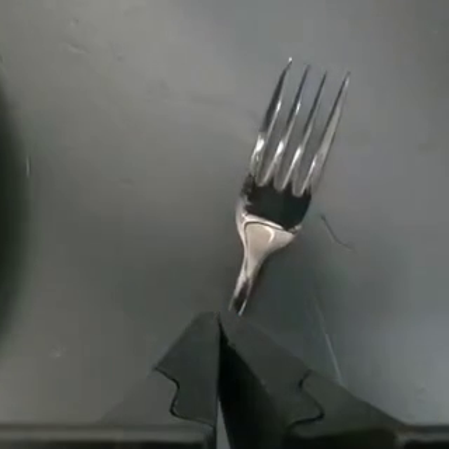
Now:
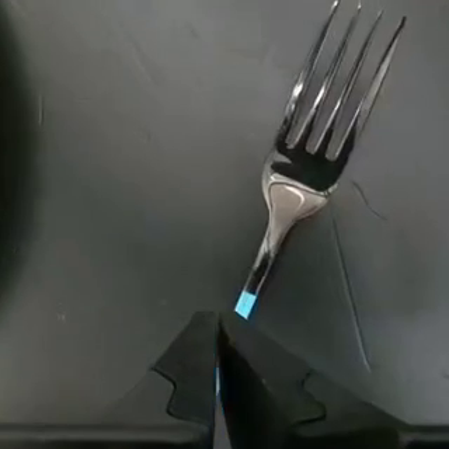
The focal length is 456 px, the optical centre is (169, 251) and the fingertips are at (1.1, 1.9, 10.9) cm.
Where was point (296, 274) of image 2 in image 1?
[273, 301]
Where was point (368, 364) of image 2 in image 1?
[341, 374]
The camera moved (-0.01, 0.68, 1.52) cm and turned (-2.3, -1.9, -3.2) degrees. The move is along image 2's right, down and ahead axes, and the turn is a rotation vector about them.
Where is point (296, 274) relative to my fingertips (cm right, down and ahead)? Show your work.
Match in image 1: (273, 301)
Lens distortion: small
Without the rotation = (273, 301) rotated by (2.3, 1.9, 3.2) degrees = (286, 289)
Parallax in y = 289 - 274 = 15 px
Pixels from centre = 289 - 251 = 38 px
Depth = (focal length × move down - pixels from centre × move ahead) / parallax = (456 × 0.68 - 38 × 1.52) / 15 = (310.08 - 57.76) / 15 = 252.32 / 15 = 16.8 cm
Right of the camera = (x - centre x) × depth / focal length = (296 - 169) × 16.8 / 456 = 4.7 cm
Down from the camera = (y - centre y) × depth / focal length = (274 - 251) × 16.8 / 456 = 0.8 cm
From the fingertips = (right, down, depth) - fingertips = (4.7, 0.8, 16.8) - (1.1, 1.9, 10.9) = (3.6, -1.1, 5.9) cm
Would the fingertips close on that exact spot? no
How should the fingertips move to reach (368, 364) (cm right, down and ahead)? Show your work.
Match in image 1: (341, 374)
Lens distortion: small
Without the rotation = (341, 374) rotated by (2.3, 1.9, 3.2) degrees = (350, 366)
Parallax in x = 350 - 368 = -18 px
Pixels from centre = 350 - 169 = 181 px
Depth = (focal length × move right - pixels from centre × move ahead) / parallax = (456 × (-0.01) - 181 × 1.52) / (-18) = (-4.56 - 275.12) / (-18) = -279.68 / (-18) = 15.5 cm
Right of the camera = (x - centre x) × depth / focal length = (368 - 169) × 15.5 / 456 = 6.8 cm
Down from the camera = (y - centre y) × depth / focal length = (364 - 251) × 15.5 / 456 = 3.8 cm
From the fingertips = (right, down, depth) - fingertips = (6.8, 3.8, 15.5) - (1.1, 1.9, 10.9) = (5.7, 1.9, 4.6) cm
Would the fingertips close on that exact spot? no
